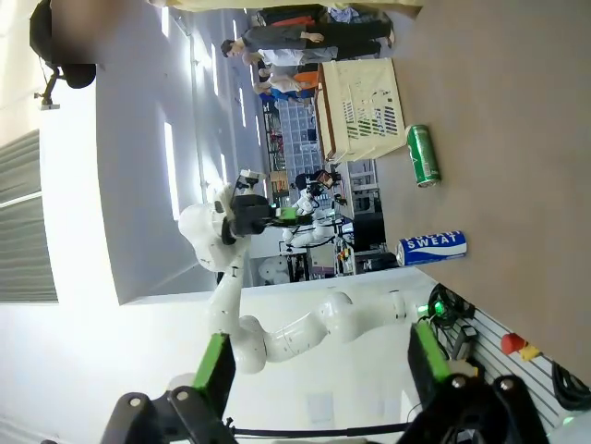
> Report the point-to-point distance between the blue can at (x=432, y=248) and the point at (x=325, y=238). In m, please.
3.04
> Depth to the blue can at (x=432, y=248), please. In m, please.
0.56
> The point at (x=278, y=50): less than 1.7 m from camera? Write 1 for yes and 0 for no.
0
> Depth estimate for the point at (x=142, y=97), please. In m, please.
2.93
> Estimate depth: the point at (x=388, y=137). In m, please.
0.82
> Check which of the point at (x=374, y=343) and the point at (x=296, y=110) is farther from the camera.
point at (x=296, y=110)
